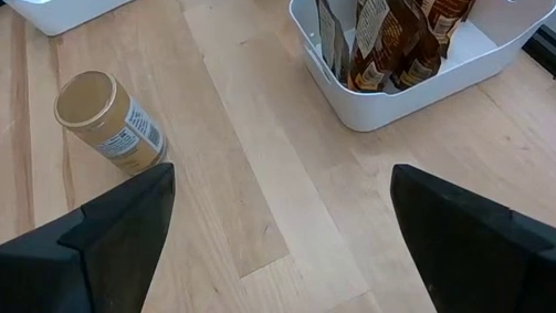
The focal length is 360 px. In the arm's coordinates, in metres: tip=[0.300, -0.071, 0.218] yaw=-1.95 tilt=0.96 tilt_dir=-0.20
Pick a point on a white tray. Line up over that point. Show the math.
White tray: at (504, 21)
Where the gripper would land: (330, 283)
Gap right in the image ≈ 0.194 m
Gap up in the image ≈ 0.218 m
Image right, in the arm's axes = (cos(yaw), sin(yaw)) = (cos(-1.95), sin(-1.95)) = (-0.370, -0.929)
Image up, in the arm's axes = (-sin(yaw), cos(yaw)) = (0.929, -0.370)
Move = gap right × image right + gap up × image up = 0.194 × (-0.370, -0.929) + 0.218 × (0.929, -0.370) = (0.131, -0.261) m
New position = tip + move = (0.300, -0.071) + (0.131, -0.261) = (0.431, -0.332) m
Distance to move = √(0.131² + (-0.261)²) = 0.292 m
Lined up before the move (within 0.02 m)? 0.292 ≥ 0.02, so no
